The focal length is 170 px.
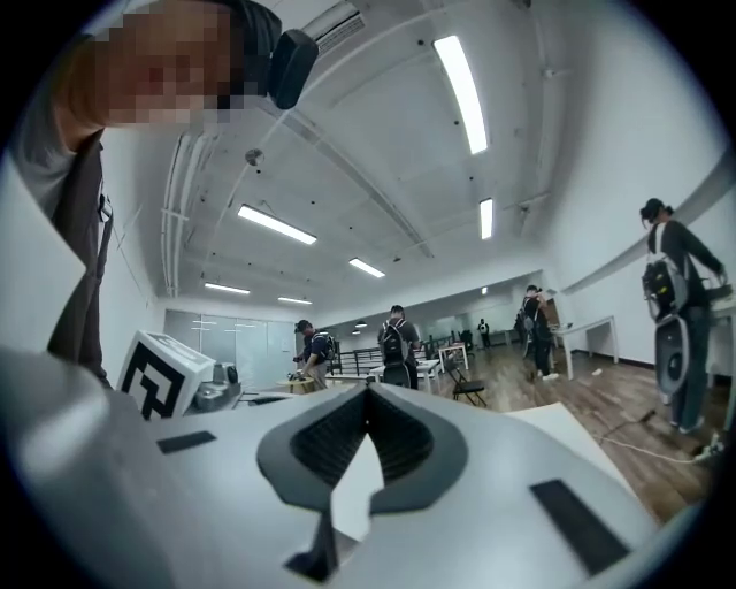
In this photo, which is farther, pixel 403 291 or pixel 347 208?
pixel 403 291

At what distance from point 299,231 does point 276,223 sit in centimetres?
35.9

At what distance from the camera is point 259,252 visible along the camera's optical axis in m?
3.963

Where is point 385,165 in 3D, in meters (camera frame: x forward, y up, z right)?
(2.199, 1.947, 0.236)

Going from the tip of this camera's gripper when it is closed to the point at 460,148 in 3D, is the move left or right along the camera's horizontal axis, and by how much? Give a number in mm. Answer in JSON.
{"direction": "right", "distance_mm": 1316}

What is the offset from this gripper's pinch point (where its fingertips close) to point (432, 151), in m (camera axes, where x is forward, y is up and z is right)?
(1.857, 2.126, 0.906)

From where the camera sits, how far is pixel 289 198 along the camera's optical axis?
2664 mm

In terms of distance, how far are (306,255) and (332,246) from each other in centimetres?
84.4

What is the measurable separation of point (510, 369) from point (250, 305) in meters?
7.592

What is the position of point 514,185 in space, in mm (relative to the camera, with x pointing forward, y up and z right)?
(2371, 2098, 2735)

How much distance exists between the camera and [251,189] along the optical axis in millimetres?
2278

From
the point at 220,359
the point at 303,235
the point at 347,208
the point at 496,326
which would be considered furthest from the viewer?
the point at 496,326

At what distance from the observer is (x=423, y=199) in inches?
114.80

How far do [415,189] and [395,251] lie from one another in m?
2.181

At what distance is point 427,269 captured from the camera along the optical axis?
16.306 ft

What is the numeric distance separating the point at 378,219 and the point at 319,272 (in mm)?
2842

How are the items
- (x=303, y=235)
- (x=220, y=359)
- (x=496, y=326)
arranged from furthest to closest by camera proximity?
(x=496, y=326) > (x=220, y=359) > (x=303, y=235)

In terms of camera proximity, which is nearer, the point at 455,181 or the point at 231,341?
the point at 455,181

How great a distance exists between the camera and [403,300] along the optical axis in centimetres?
521.1

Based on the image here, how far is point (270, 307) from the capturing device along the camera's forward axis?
219.02 inches

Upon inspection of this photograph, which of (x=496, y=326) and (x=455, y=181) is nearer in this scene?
(x=455, y=181)

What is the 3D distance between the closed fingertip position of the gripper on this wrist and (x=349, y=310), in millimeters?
6014

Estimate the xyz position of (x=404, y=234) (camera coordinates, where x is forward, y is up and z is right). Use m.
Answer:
(4.053, 1.529, 0.840)

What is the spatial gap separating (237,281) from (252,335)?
181.8 centimetres

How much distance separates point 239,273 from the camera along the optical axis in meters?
4.709

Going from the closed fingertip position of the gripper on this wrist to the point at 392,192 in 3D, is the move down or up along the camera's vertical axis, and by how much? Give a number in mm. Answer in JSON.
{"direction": "up", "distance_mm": 1853}

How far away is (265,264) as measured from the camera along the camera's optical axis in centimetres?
450.2
